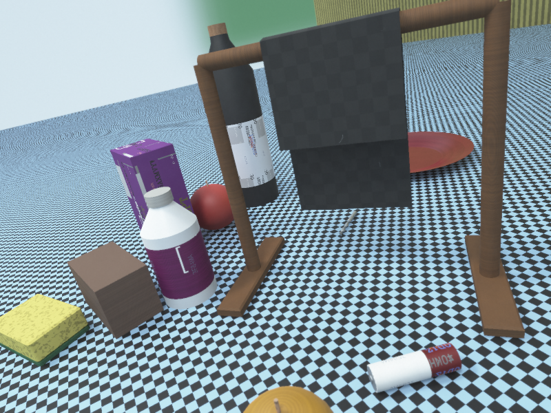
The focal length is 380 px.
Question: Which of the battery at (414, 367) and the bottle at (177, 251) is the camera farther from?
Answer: the bottle

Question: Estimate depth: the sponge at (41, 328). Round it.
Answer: approx. 42 centimetres

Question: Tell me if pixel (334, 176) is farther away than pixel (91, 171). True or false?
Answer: false

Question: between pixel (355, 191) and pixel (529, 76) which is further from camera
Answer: pixel (529, 76)

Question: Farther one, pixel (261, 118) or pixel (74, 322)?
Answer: pixel (261, 118)

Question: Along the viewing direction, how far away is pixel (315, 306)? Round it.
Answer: approx. 41 centimetres

